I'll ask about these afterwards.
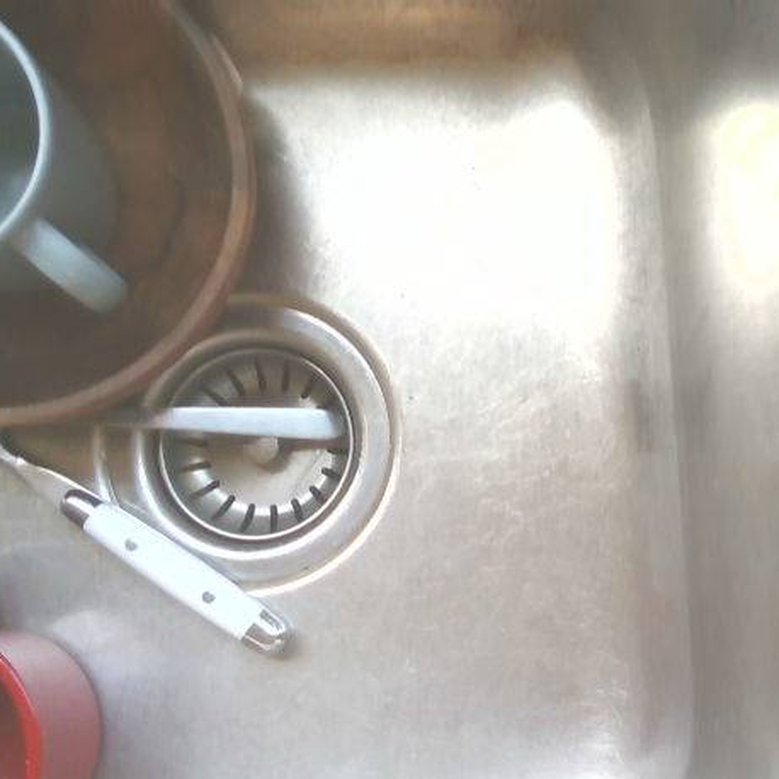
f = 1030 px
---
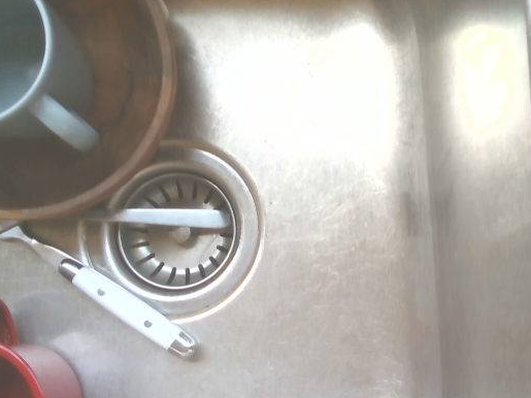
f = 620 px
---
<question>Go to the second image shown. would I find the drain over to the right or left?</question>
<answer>left</answer>
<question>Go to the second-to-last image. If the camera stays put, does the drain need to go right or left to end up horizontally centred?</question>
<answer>right</answer>
